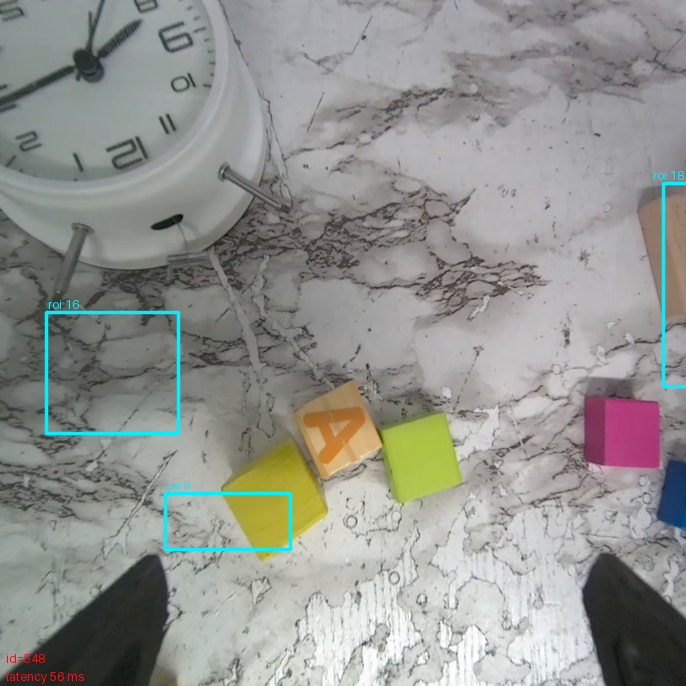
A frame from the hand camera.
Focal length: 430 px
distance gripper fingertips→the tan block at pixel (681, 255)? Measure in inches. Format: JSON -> {"answer_in": 9}
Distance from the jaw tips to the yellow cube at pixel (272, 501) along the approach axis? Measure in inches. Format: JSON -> {"answer_in": 2}
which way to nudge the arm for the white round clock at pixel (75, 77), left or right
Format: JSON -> {"answer": "left"}
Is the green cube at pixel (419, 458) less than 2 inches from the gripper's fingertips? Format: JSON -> {"answer": false}
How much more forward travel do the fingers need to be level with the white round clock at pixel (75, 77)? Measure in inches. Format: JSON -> {"answer_in": 4}
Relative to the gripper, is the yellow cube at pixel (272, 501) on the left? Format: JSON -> {"answer": true}
